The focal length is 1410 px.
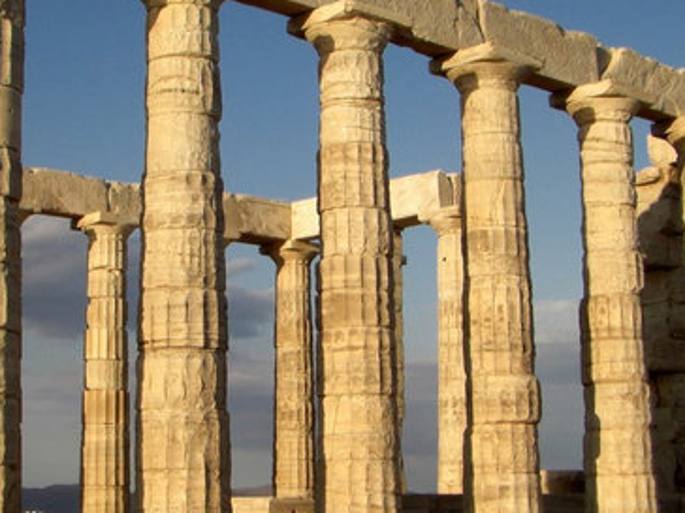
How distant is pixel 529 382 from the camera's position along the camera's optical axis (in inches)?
792

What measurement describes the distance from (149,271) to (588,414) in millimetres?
8567

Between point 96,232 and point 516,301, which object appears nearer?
point 516,301

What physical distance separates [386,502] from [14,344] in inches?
217

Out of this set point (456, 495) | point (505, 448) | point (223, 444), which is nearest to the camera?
point (223, 444)

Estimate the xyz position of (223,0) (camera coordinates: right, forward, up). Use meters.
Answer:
(-1.47, 17.35, 3.16)

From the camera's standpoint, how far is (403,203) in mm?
29412

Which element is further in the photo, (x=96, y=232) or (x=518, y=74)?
(x=96, y=232)

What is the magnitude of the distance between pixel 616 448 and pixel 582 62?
19.6 feet

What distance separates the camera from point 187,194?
16501 mm

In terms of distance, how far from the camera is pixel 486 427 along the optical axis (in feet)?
65.1

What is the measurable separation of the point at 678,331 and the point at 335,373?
1033cm

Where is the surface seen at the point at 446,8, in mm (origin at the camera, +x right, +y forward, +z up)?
(1483, 20272, 3544)

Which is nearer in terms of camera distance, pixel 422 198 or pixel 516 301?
pixel 516 301

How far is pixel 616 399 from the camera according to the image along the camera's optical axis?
21697 millimetres

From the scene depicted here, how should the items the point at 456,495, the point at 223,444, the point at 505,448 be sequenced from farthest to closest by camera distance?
1. the point at 456,495
2. the point at 505,448
3. the point at 223,444

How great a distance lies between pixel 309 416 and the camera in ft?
97.2

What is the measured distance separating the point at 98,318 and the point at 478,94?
920 centimetres

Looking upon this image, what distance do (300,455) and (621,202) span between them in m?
10.1

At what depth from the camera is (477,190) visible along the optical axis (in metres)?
20.5

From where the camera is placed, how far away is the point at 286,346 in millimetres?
29659

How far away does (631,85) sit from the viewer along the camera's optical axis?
23060mm

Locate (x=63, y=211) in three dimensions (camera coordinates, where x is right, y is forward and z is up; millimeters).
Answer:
(-5193, 25923, 842)
